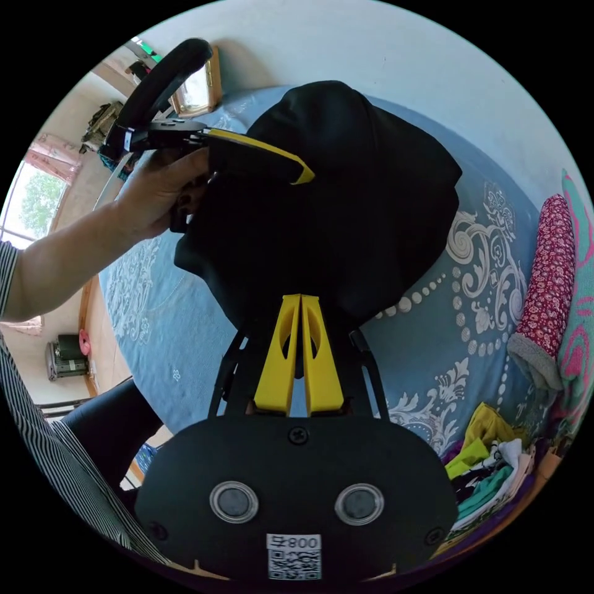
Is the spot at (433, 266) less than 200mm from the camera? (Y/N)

N

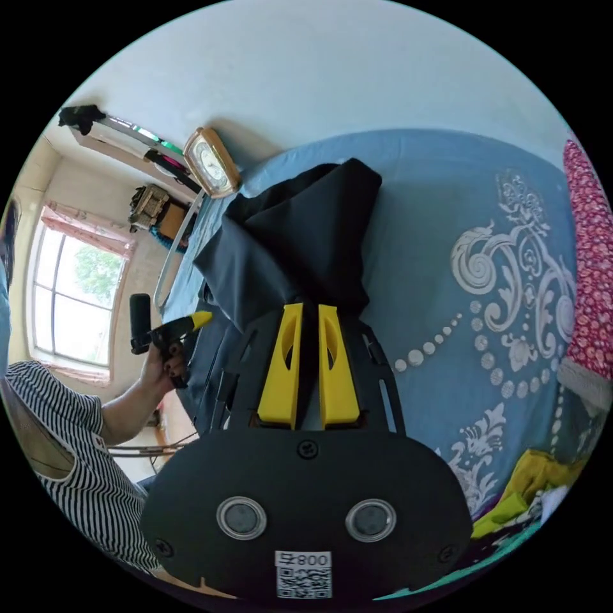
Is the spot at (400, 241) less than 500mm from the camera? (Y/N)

Y

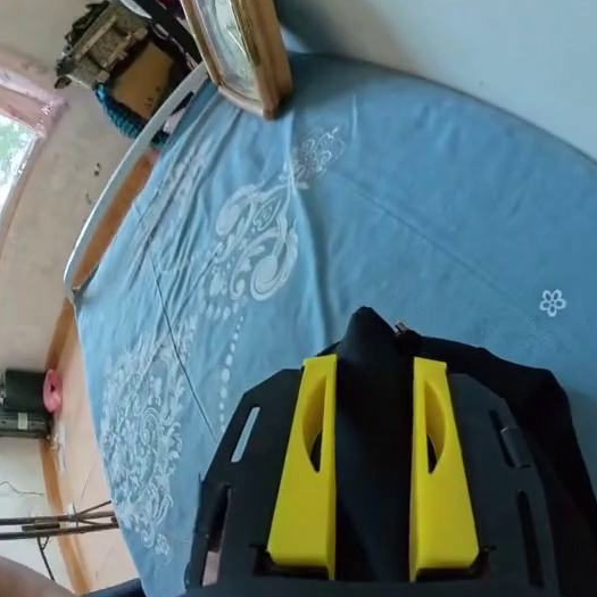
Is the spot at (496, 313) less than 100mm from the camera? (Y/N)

N

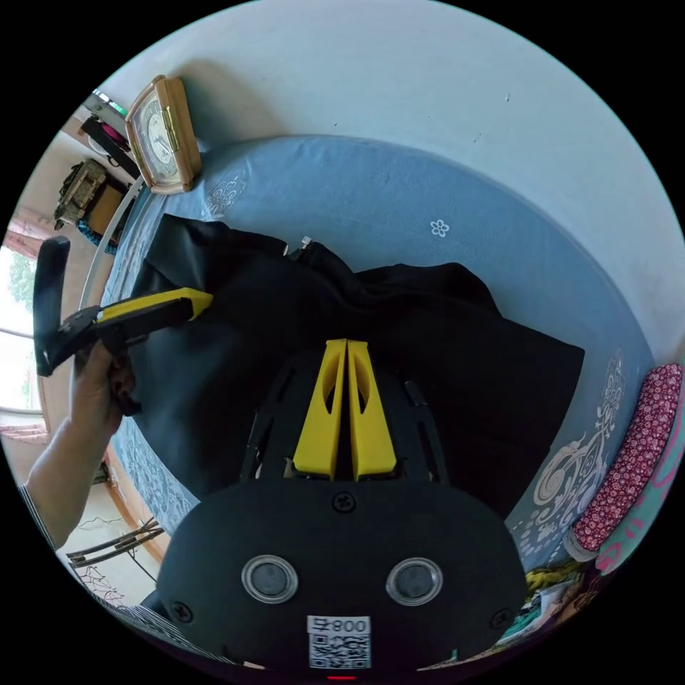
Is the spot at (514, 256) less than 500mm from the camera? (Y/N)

Y

